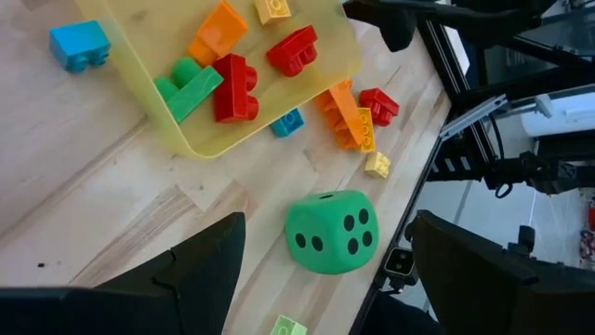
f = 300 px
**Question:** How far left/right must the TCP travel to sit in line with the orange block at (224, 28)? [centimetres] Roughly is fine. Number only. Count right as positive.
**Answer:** -8

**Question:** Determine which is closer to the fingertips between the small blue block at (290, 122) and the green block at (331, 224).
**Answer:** green block

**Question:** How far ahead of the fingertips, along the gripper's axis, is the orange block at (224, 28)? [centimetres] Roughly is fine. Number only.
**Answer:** 20

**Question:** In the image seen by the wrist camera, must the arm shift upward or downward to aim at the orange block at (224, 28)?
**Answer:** up

